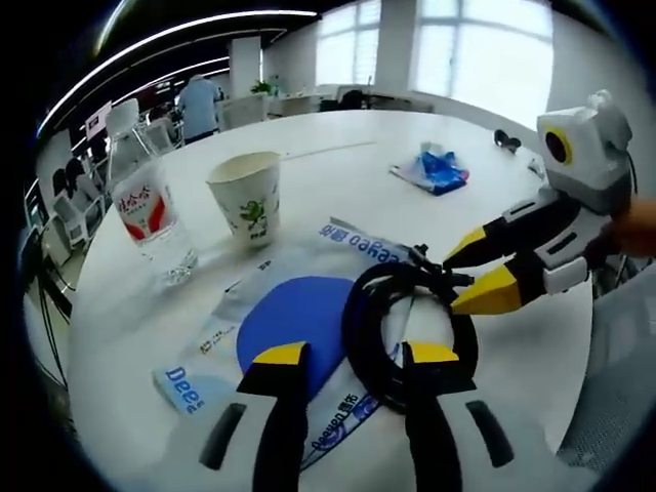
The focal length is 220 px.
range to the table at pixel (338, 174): 13.4 inches
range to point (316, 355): 5.0 inches
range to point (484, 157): 21.3 inches
